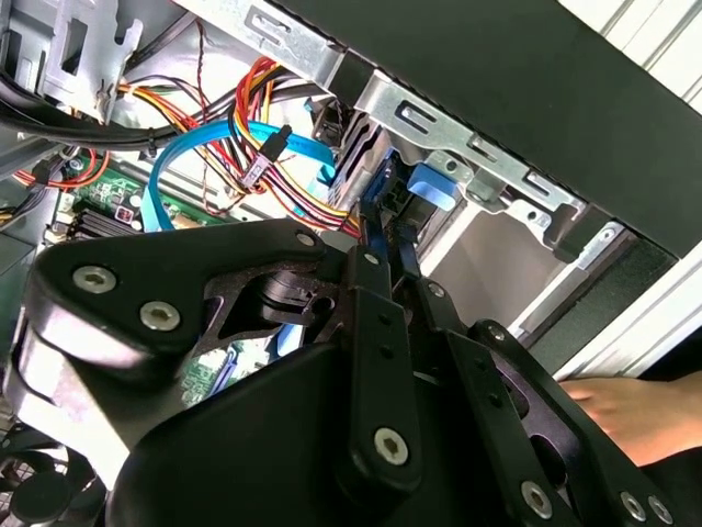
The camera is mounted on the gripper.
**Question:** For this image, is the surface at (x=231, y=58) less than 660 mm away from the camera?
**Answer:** yes

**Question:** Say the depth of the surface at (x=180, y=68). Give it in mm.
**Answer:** about 266 mm

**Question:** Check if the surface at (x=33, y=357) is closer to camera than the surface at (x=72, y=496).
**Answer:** yes

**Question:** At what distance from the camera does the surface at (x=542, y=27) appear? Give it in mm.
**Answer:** about 112 mm

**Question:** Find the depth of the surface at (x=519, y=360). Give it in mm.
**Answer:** about 112 mm

